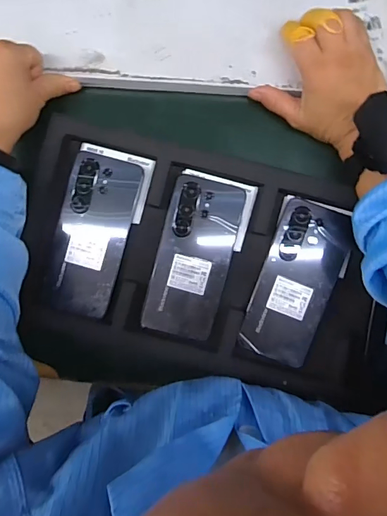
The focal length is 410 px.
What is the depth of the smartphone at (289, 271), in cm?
43.0
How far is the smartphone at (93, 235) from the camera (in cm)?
43.6
